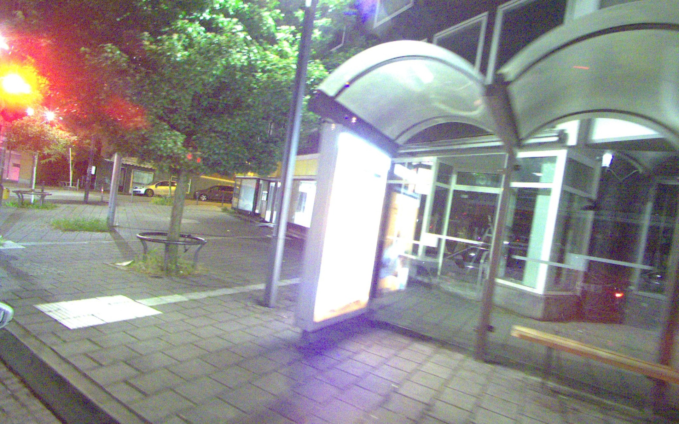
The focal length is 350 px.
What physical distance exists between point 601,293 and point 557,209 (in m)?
1.88

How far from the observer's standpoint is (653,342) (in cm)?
564

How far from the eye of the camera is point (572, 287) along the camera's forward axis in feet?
23.2

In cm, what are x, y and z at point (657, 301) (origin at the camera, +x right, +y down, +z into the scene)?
(579, 141, 639)

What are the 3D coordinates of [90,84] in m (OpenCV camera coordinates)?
(-3.86, -2.02, 5.36)

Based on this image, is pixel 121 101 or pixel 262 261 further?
pixel 262 261

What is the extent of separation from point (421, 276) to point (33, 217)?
1228 cm

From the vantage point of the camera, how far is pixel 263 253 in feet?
31.8

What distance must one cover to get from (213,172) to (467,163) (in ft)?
20.0

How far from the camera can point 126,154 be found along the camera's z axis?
5.75 metres

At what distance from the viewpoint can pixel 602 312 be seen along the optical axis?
6599 millimetres

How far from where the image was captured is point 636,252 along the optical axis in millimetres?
6664

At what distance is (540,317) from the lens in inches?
243

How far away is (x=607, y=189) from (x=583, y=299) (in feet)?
6.89

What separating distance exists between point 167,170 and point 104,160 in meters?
32.2

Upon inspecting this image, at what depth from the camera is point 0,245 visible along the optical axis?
6859 millimetres

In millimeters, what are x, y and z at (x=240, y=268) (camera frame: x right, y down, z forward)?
(-2153, 957, 7458)

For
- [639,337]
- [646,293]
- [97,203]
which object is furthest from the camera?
[97,203]

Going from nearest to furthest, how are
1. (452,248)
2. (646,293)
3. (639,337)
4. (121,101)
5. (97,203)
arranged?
(121,101)
(639,337)
(646,293)
(452,248)
(97,203)

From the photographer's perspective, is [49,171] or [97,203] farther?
[49,171]

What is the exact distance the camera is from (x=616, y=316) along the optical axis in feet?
22.2

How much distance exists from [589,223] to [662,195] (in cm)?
286
